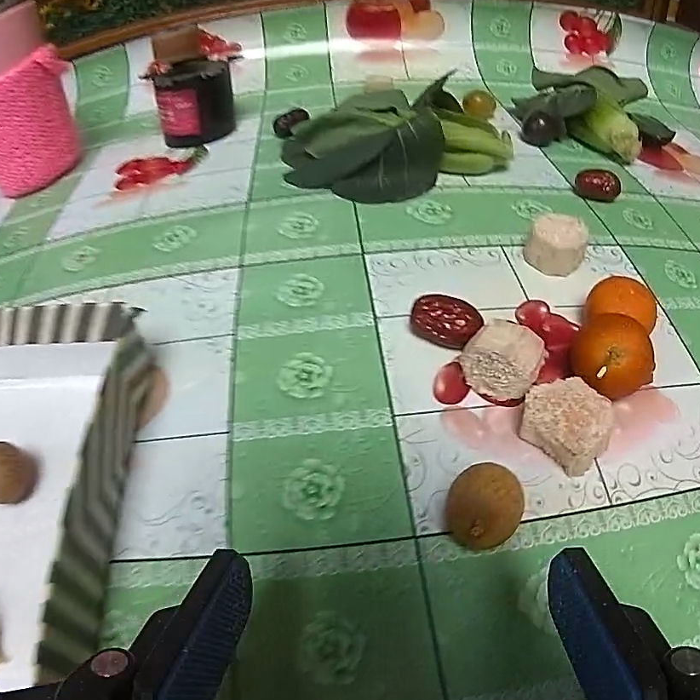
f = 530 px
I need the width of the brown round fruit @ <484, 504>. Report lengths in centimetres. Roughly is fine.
Just about 2 cm.

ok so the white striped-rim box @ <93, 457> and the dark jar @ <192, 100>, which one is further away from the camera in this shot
The dark jar, by depth.

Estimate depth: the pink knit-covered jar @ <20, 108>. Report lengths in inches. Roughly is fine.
I'd say 9 in.

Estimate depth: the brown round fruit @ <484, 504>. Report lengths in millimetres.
I'd estimate 147 mm.

